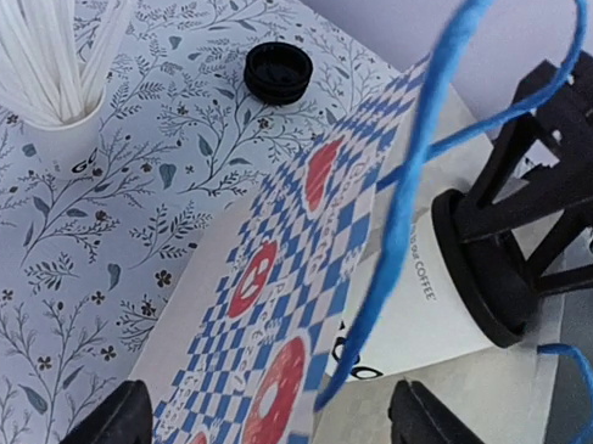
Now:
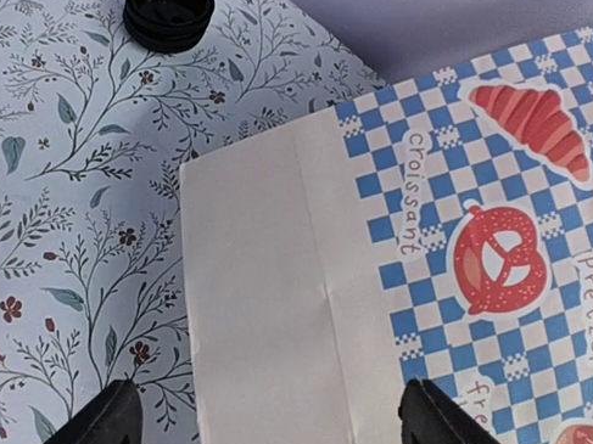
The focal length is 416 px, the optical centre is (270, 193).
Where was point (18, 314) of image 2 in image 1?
[168, 282]
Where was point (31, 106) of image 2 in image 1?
[179, 142]
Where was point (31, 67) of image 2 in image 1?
[177, 114]
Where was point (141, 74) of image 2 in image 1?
[259, 121]
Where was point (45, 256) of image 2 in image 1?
[190, 245]
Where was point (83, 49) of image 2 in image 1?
[215, 101]
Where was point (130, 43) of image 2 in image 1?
[250, 97]
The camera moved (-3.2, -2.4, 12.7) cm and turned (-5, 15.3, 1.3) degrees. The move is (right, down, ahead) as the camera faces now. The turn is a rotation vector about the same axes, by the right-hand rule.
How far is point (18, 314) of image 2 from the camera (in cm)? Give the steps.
In image 1: (168, 282)
Lens distortion: too large to triangulate
Estimated depth ≈ 23.6 cm
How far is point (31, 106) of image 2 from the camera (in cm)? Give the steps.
In image 1: (179, 142)
Lens distortion: too large to triangulate
Estimated depth ≈ 30.1 cm
